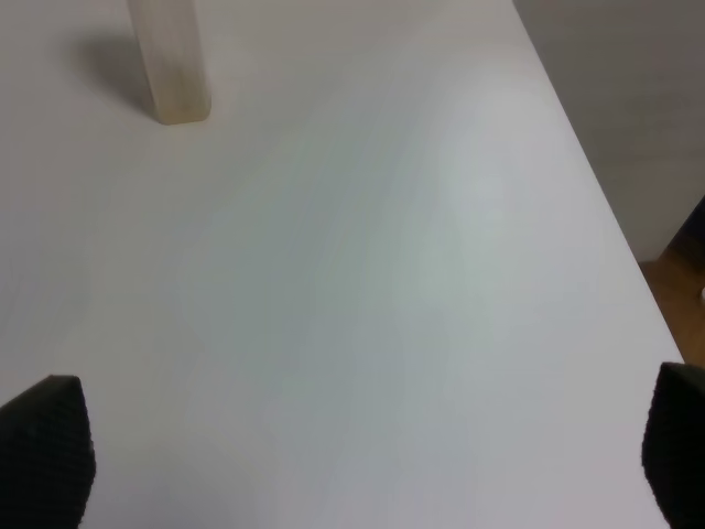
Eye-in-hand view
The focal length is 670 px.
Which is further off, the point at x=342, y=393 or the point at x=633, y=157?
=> the point at x=633, y=157
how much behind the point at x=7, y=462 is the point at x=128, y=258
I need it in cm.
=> around 32.0 cm
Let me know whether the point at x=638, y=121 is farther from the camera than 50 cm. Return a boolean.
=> true
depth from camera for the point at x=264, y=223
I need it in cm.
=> around 43.9 cm
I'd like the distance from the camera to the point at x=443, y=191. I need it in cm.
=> around 47.1 cm
